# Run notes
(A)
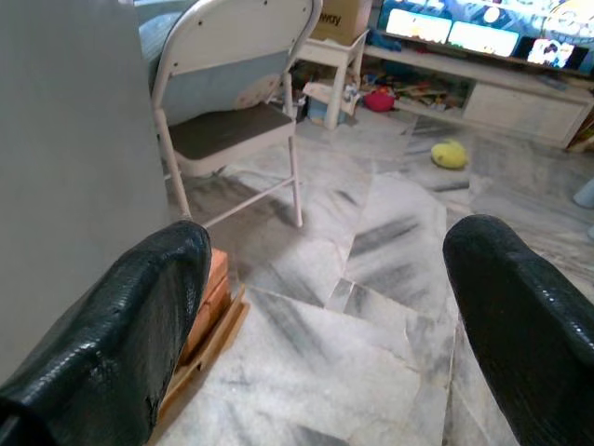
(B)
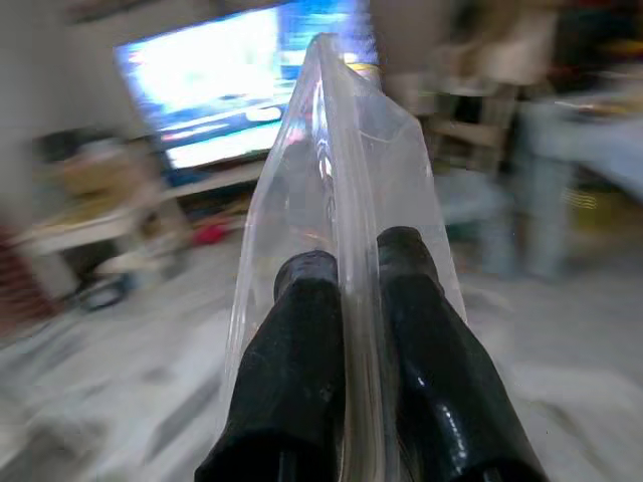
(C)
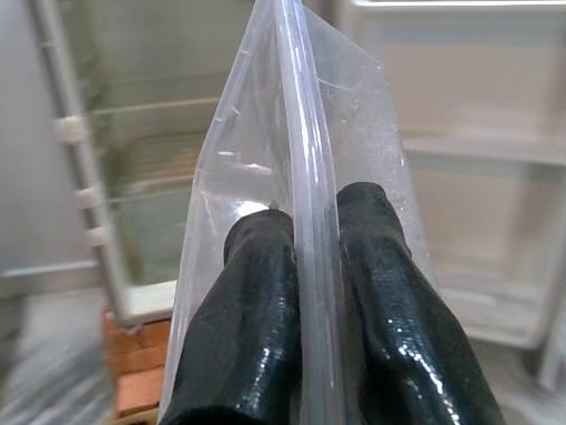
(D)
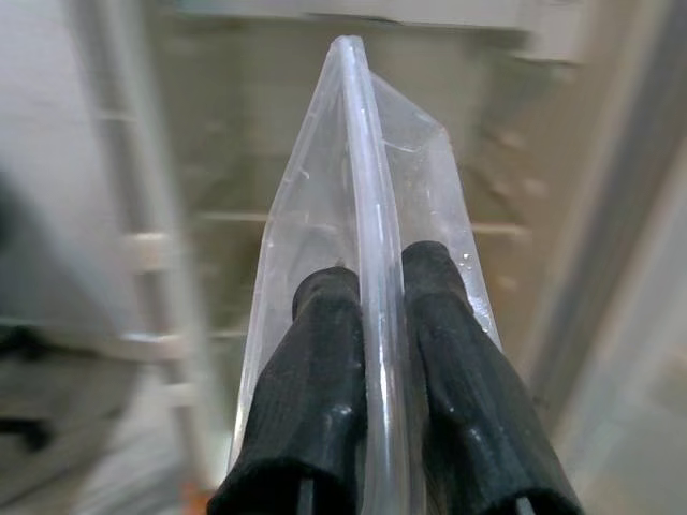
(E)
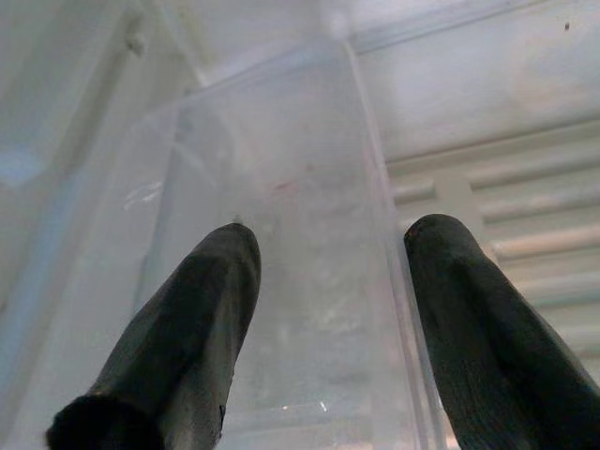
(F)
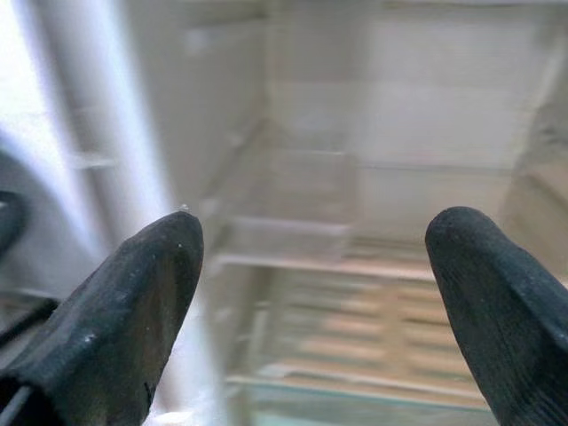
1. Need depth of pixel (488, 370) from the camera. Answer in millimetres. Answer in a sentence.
The depth at pixel (488, 370) is 73 mm.
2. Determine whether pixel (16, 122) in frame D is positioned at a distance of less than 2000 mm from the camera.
yes
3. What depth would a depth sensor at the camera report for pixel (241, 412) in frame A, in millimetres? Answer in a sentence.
The camera is separated from pixel (241, 412) in frame A by 830 mm.
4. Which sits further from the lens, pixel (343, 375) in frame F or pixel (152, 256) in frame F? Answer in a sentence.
Of pixel (152, 256) in frame F and pixel (343, 375) in frame F, the one sitting further away is pixel (343, 375) in frame F.
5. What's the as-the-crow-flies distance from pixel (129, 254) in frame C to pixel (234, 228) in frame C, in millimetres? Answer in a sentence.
Pixel (129, 254) in frame C and pixel (234, 228) in frame C are 899 mm apart.
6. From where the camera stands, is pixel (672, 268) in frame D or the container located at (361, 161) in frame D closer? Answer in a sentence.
Of pixel (672, 268) in frame D and the container located at (361, 161) in frame D, the one in front from the camera's view is the container located at (361, 161) in frame D.
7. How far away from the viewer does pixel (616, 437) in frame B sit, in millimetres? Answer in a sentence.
Measured from the camera, pixel (616, 437) in frame B is 872 mm away.
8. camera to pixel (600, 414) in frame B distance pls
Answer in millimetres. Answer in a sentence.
Along the camera's viewing axis, pixel (600, 414) in frame B is 909 mm out.
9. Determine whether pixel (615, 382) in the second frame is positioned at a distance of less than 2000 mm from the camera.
yes
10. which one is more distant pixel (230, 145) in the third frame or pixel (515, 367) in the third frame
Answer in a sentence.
Of pixel (230, 145) in the third frame and pixel (515, 367) in the third frame, the more remote from the camera is pixel (515, 367) in the third frame.
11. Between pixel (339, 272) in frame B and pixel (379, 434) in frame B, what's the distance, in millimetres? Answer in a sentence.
The real-world distance between pixel (339, 272) in frame B and pixel (379, 434) in frame B is approximately 31 mm.
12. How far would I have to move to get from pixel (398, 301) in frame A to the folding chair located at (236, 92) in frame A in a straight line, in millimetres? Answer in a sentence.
The distance of pixel (398, 301) in frame A from the folding chair located at (236, 92) in frame A is about 728 mm.
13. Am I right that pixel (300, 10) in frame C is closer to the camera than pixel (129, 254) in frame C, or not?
yes
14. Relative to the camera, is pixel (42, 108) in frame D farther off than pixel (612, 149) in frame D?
yes
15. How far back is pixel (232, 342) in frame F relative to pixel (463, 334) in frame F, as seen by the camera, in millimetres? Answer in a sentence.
The distance from the camera to pixel (232, 342) in frame F exceeds that to pixel (463, 334) in frame F by 343 mm.
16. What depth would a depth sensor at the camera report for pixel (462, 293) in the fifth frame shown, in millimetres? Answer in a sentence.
The camera is separated from pixel (462, 293) in the fifth frame shown by 71 mm.
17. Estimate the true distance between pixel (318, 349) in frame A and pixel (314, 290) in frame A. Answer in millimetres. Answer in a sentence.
Taking depth into account, pixel (318, 349) in frame A and pixel (314, 290) in frame A are 185 mm apart.
